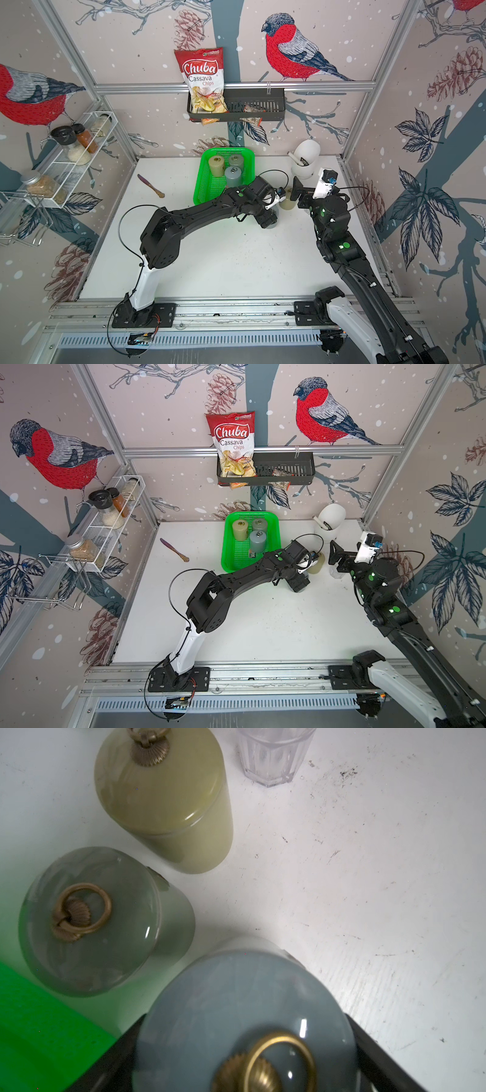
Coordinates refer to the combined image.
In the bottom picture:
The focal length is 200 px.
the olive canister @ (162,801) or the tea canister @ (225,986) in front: tea canister
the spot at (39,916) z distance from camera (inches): 4
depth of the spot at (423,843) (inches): 8
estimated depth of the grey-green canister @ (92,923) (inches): 4
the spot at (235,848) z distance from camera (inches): 8
